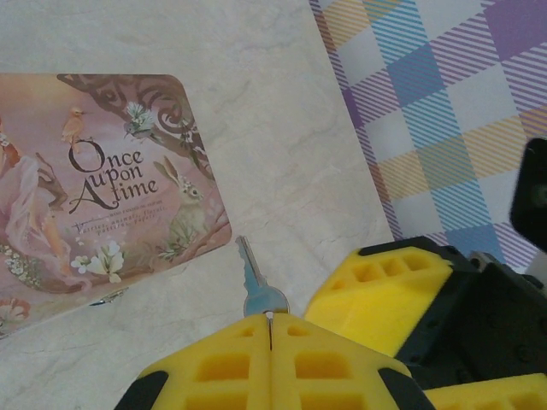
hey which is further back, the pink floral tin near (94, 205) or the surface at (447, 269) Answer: The pink floral tin near (94, 205).
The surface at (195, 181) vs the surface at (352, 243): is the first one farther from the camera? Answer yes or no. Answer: No.
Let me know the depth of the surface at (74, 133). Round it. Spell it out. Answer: Ten inches.
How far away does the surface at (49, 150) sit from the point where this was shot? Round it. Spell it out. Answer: Ten inches.
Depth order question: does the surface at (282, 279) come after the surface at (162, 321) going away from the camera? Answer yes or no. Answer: Yes.
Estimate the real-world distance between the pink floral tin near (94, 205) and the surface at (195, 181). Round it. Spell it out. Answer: Four inches.
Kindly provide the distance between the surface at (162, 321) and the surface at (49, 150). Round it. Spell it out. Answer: Eight inches.
